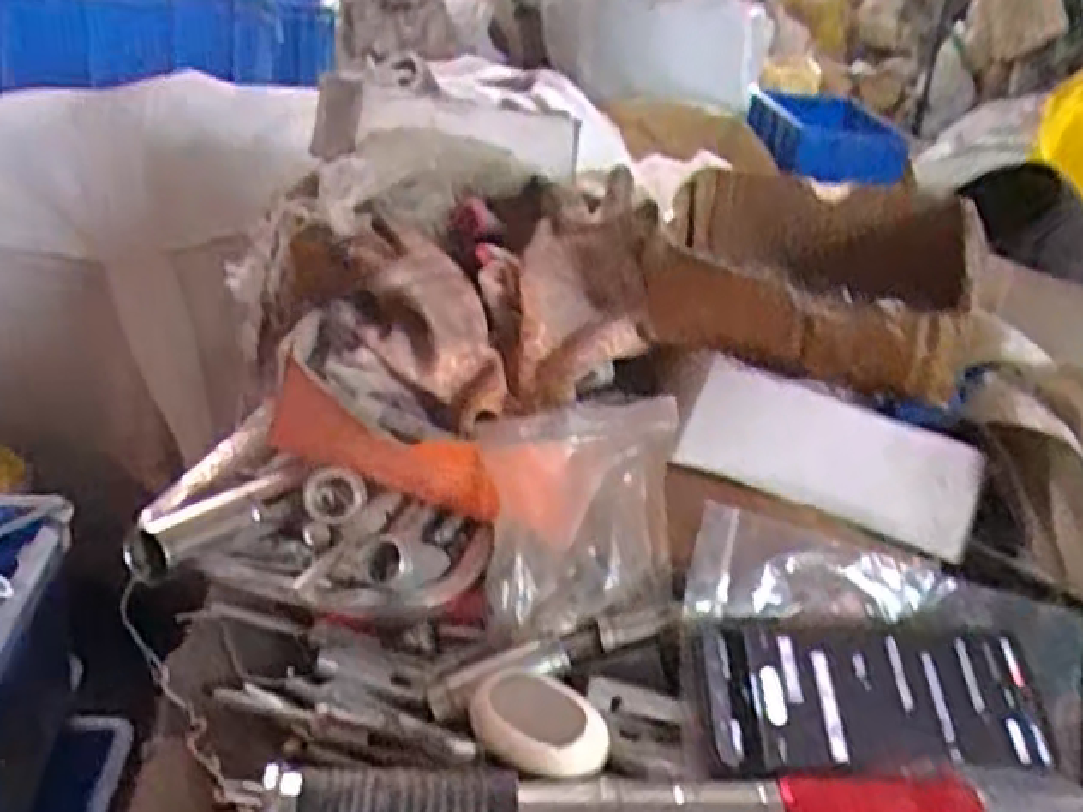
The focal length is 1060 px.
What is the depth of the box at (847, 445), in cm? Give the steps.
Opposite edges: (677, 396), (977, 505)
Actual size ≈ 17.7 cm
Size in the image = √((977 − 677)² + (505 − 396)²) = 319 px
Depth = focal length × actual size ÷ size in the image = 1060 × 17.7 ÷ 319 = 58.8 cm
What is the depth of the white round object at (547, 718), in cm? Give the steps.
Opposite edges: (470, 724), (607, 724)
Actual size ≈ 6.1 cm
Size in the image = 607 − 470 = 137 px
Depth = focal length × actual size ÷ size in the image = 1060 × 6.1 ÷ 137 = 47.2 cm
